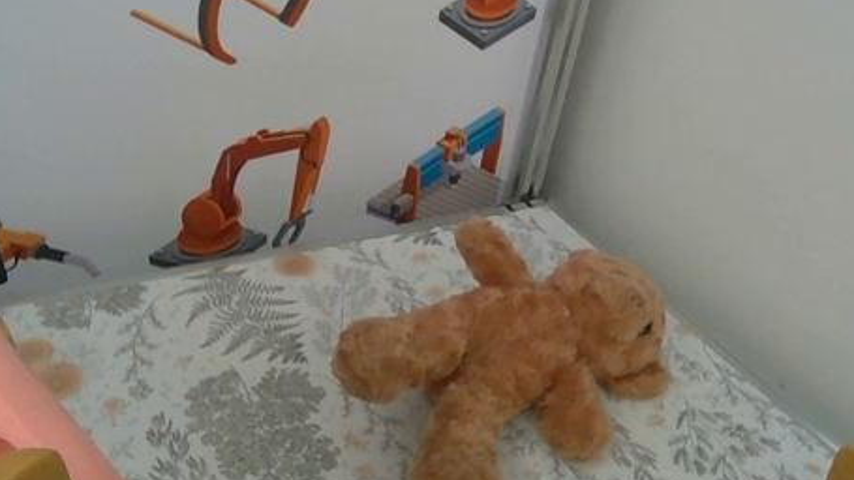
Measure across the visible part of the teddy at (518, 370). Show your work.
Physical span ≈ 16.2 cm
Opposite edges: (453, 296), (595, 456)
Apparent span = sqrt((595 - 453)^2 + (456 - 296)^2) = 214 px
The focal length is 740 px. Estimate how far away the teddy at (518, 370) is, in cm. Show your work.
Distance from the camera = focal length * physical span / apparent span = 740 * 16.2 / 214 = 56.0 cm
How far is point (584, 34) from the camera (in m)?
0.900
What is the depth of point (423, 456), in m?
0.490
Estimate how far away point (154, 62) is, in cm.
65.8
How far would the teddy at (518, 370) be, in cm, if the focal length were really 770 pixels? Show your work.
Distance from the camera = focal length * physical span / apparent span = 770 * 16.2 / 214 = 58.3 cm
